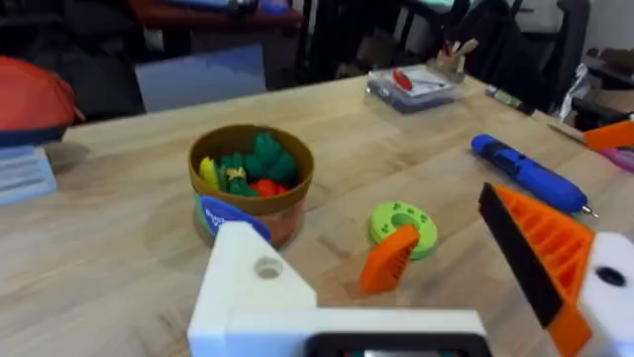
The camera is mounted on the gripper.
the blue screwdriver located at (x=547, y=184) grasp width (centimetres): 4.3
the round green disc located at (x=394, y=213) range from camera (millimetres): 484
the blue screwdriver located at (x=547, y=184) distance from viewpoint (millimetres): 577
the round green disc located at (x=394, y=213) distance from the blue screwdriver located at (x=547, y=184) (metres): 0.283
